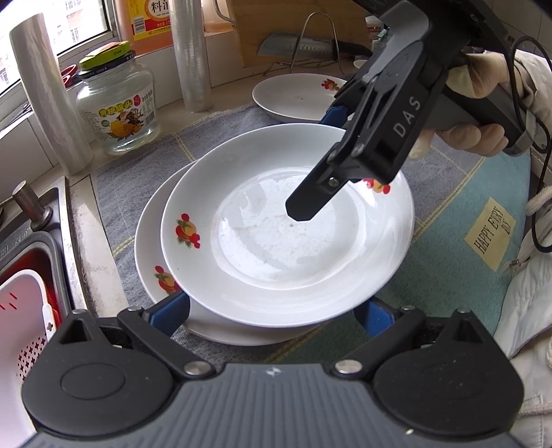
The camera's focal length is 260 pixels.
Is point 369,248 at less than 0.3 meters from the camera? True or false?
true
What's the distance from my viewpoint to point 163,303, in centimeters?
10.9
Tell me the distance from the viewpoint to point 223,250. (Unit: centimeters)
17.8
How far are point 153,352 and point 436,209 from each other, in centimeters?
28.4
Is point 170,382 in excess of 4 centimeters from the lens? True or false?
true
